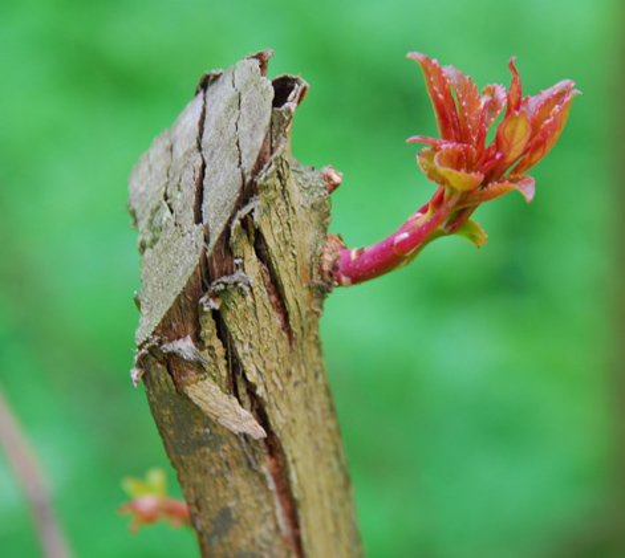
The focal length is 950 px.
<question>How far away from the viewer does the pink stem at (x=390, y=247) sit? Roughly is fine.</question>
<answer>Approx. 12 cm.</answer>
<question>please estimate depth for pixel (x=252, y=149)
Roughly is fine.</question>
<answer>Approx. 11 cm.</answer>
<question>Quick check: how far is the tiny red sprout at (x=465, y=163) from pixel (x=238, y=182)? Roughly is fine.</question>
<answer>Approx. 3 cm.</answer>
